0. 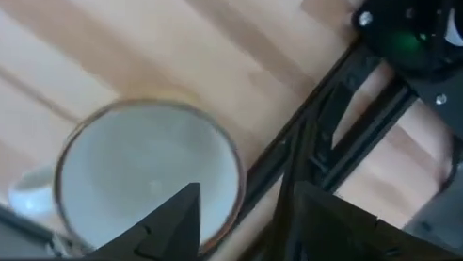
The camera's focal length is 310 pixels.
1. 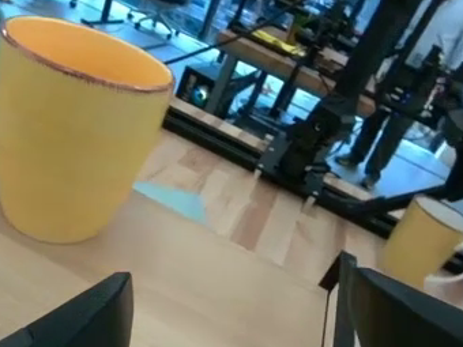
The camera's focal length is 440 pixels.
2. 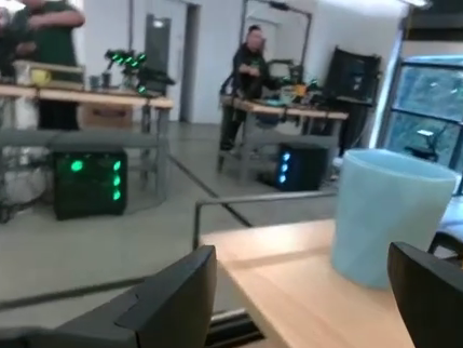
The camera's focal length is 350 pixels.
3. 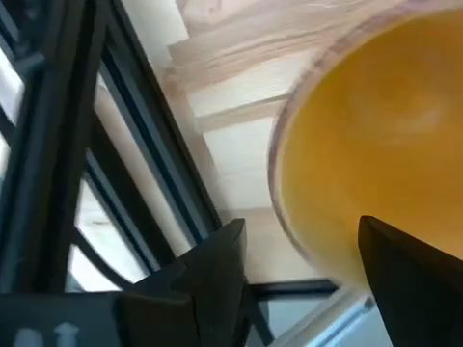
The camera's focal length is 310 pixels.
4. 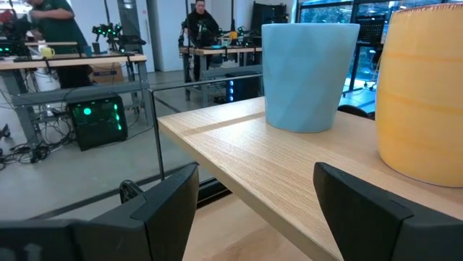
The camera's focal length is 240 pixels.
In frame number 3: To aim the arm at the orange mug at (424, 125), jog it 6cm right and 3cm up.
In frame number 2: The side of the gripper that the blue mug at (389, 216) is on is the right.
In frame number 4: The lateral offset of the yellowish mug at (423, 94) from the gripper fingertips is 10cm right.
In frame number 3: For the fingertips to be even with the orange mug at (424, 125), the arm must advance 5cm.
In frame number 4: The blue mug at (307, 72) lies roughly 13cm from the fingertips.
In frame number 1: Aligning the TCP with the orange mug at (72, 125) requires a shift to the left.
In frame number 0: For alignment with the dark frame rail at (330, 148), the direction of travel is right.
